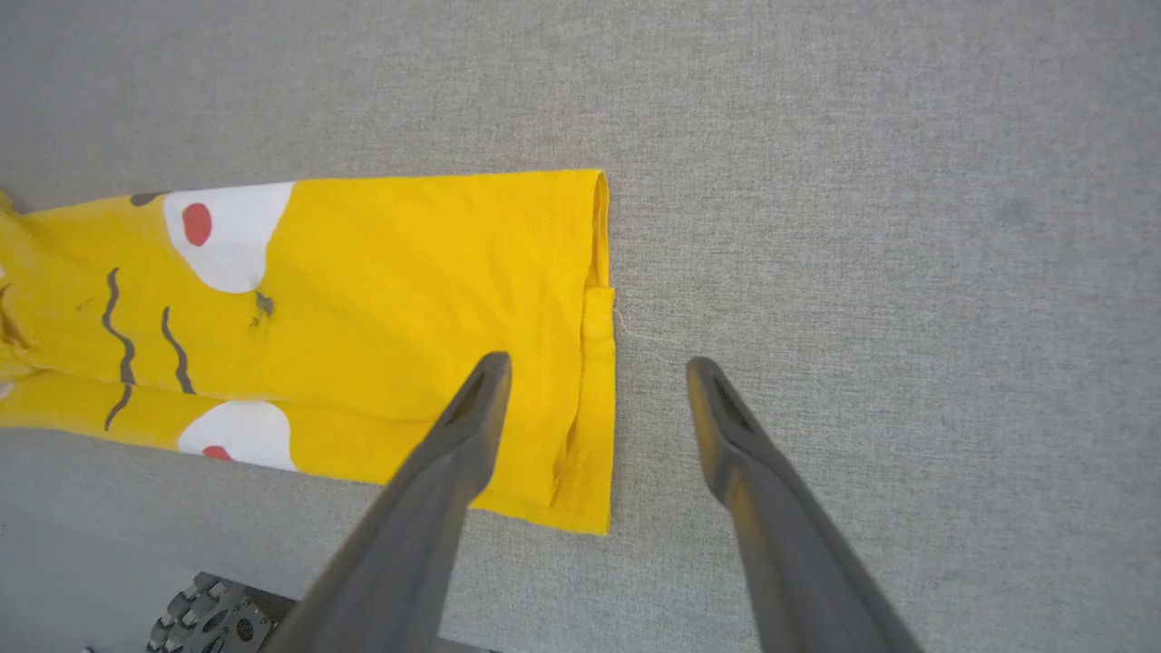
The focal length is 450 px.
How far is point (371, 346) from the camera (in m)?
0.18
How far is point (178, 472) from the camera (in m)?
0.23
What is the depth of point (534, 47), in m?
0.18
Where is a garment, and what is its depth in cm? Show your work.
Pixel: (256, 325)
Opposite edges: (307, 180), (307, 472)
Apparent span = 472 - 180 = 292 px
Physical span ≈ 12.7 cm
Depth = focal length * physical span / apparent span = 450 * 12.7 / 292 = 19.6 cm
